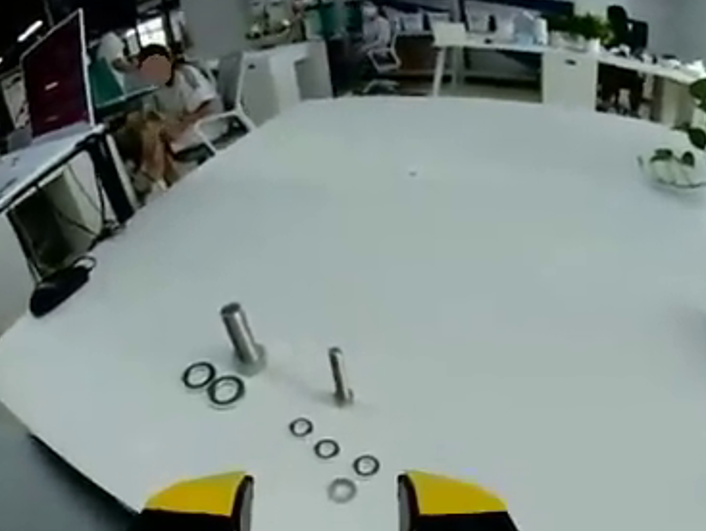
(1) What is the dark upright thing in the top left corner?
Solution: A computer monitor
(2) Please determine how far apart the point at (206, 41) and the thicker post @ (235, 335) are. Give it in centimetres.
Solution: About 579.8 centimeters.
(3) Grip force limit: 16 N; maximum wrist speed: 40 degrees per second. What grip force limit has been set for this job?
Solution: 16 N
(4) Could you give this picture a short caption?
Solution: Bolts and rings on an office table
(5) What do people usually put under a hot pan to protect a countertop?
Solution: A trivet
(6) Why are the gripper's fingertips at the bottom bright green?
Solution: They aren't green; they are yellow and black.
(7) How far apart are the white table @ (528, 279) and the thin stud @ (339, 376) in real space, point to point in centimetres?
Solution: About 24.2 centimeters.
(8) what is distance of the point at (630, 485) to the camera
Give it in centimetres.
Solution: About 21.4 centimeters.
